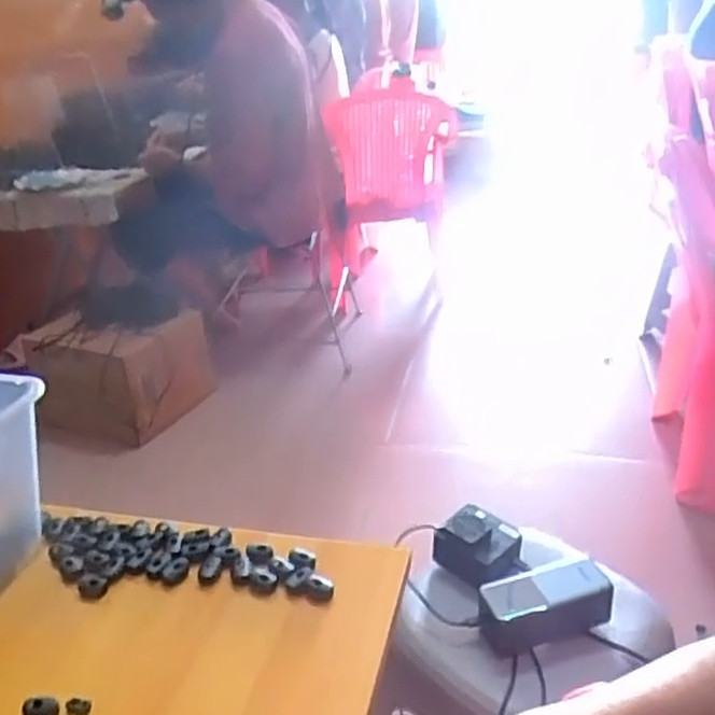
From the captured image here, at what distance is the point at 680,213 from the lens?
130.5cm

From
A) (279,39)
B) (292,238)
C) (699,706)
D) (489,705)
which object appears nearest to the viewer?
(699,706)

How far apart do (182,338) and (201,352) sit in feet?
0.22

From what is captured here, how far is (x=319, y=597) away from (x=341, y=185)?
1.63 m

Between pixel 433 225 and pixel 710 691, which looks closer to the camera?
pixel 710 691

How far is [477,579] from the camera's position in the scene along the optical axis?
31.89 inches

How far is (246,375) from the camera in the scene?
1.76 metres

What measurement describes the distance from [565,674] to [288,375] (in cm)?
118.7

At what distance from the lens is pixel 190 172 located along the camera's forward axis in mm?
1683

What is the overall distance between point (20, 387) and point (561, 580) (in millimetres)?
539

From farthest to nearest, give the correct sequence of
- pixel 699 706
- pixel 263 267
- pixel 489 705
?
pixel 263 267, pixel 489 705, pixel 699 706

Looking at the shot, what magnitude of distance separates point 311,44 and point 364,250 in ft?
2.77

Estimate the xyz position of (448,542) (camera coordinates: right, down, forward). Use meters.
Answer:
(0.101, 0.206, 0.833)

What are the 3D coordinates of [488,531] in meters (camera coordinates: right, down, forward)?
(0.145, 0.193, 0.832)

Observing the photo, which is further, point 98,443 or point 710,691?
point 98,443

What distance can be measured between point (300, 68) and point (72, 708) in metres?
1.52

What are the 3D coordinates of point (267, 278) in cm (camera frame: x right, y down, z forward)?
(-29.6, -26.1, 246.4)

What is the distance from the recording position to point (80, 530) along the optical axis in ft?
2.05

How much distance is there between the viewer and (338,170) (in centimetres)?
201.3

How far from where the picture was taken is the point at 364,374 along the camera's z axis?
6.635 ft

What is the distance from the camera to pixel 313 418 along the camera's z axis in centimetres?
196.8

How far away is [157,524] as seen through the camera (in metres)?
0.62

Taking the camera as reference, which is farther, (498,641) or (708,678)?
(498,641)
